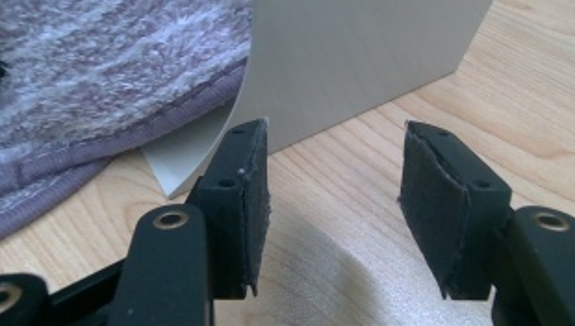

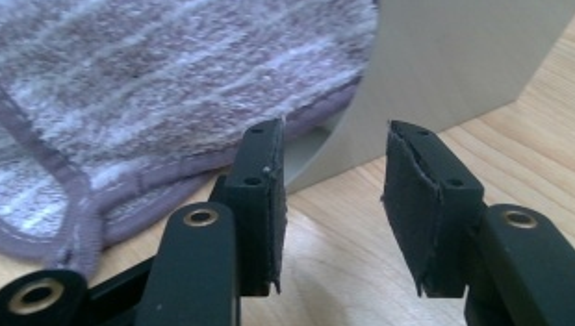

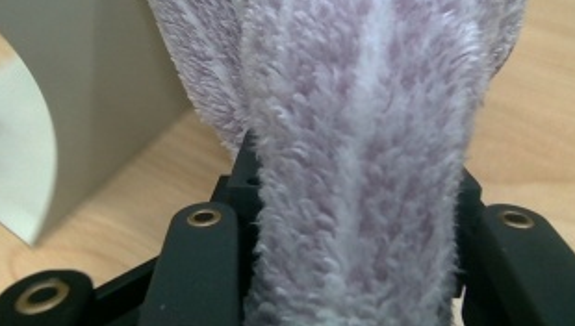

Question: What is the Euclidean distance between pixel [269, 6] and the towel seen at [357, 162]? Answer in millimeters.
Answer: 31 millimetres

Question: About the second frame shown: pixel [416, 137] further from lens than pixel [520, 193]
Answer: No

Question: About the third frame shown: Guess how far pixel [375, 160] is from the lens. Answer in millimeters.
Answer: 64 millimetres

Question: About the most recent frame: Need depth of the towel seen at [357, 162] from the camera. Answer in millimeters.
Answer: 64 millimetres

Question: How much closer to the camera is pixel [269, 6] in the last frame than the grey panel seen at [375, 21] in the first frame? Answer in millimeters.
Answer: 51 millimetres

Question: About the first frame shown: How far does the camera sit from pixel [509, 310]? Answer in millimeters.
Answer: 66 millimetres

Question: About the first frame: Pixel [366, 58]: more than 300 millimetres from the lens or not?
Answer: No

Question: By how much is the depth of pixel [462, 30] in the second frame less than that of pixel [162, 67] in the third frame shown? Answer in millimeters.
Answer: 27 millimetres

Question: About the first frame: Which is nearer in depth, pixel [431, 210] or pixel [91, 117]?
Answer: Pixel [431, 210]

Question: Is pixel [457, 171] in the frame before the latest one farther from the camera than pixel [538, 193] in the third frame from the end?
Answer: No

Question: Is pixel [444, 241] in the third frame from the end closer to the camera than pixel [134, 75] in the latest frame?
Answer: Yes

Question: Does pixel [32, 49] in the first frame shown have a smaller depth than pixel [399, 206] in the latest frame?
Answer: No

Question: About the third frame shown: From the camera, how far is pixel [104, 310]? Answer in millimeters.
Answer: 66 millimetres

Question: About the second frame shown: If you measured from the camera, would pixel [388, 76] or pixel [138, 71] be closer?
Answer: Pixel [388, 76]

